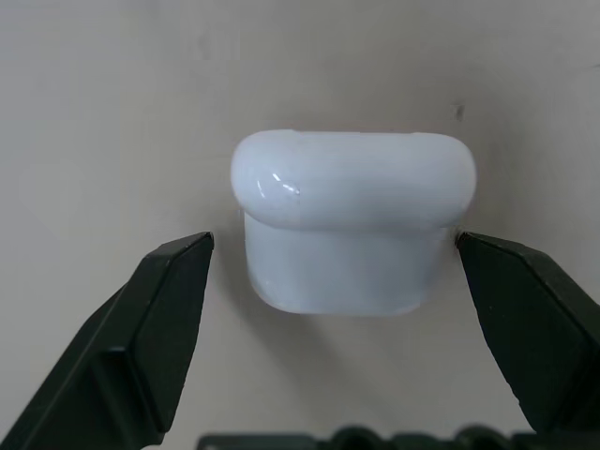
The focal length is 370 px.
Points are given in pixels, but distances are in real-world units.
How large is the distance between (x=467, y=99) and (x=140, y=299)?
0.087 meters

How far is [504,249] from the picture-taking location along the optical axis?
0.079 metres

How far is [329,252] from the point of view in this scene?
0.274 feet

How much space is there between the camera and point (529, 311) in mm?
71

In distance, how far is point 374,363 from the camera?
110 millimetres

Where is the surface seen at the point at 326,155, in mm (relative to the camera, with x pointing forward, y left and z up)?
(73, -5, 14)

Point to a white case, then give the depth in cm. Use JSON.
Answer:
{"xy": [351, 220], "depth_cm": 7.8}

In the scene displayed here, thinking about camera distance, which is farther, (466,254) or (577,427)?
(466,254)

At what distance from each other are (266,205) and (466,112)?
0.184 feet

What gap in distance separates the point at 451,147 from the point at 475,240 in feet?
0.093

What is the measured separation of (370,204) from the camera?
7.5 cm

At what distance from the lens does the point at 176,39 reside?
0.092m

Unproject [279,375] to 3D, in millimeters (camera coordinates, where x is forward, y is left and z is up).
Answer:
(115, 6, -47)

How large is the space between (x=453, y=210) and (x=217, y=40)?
69 mm

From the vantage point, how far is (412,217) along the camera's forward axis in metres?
0.076

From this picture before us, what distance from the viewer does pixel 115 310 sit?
65 mm

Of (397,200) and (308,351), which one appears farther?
(308,351)
